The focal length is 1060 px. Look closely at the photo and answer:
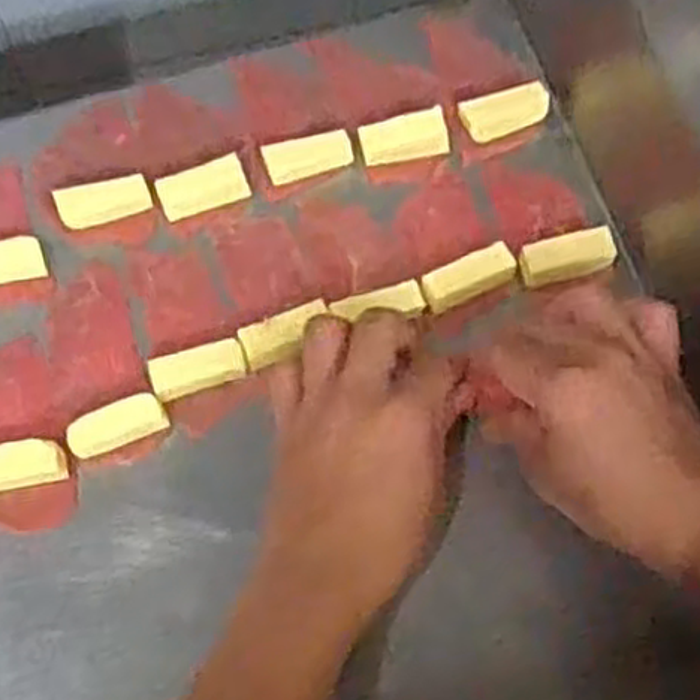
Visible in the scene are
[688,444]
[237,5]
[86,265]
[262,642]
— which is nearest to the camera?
[262,642]

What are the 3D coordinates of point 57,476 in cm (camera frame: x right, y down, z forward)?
(-14.5, 6.3, 52.4)

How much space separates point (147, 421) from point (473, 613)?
18.9 centimetres

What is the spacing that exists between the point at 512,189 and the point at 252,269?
0.496 ft

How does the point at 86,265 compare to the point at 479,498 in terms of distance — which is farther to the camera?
the point at 86,265

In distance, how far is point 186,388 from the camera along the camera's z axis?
0.541 metres

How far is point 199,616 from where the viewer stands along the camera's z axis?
1.665ft

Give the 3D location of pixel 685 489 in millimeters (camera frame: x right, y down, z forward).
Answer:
(138, 58, 430)

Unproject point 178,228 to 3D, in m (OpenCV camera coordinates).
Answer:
(-0.092, -0.065, 0.580)

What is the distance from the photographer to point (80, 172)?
590 millimetres

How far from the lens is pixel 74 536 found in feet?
1.696

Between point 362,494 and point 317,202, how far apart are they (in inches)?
8.01

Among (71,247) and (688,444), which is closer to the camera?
(688,444)

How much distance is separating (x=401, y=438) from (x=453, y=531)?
3.14 inches

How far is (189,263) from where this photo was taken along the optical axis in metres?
0.575

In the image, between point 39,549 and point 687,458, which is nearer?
point 687,458

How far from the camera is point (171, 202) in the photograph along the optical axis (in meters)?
0.582

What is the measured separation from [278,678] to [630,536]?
6.16 inches

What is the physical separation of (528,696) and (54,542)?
0.793ft

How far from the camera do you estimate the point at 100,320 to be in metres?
0.564

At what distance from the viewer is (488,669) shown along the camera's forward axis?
49.9cm

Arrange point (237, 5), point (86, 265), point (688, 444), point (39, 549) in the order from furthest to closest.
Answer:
point (237, 5)
point (86, 265)
point (39, 549)
point (688, 444)

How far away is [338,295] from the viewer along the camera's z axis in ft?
1.884
